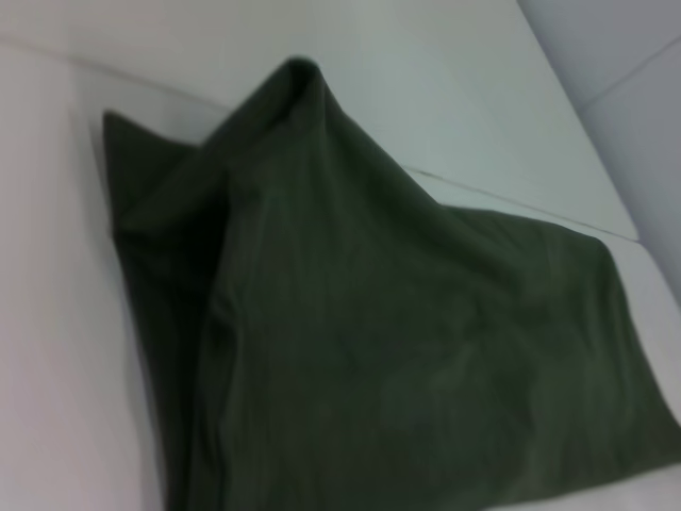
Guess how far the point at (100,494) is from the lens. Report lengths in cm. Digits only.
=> 24.7
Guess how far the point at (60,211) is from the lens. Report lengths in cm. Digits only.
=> 29.8
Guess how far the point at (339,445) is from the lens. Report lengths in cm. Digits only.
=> 33.2
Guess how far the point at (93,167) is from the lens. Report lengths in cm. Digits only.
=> 32.3
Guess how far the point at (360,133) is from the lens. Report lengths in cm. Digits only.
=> 36.5
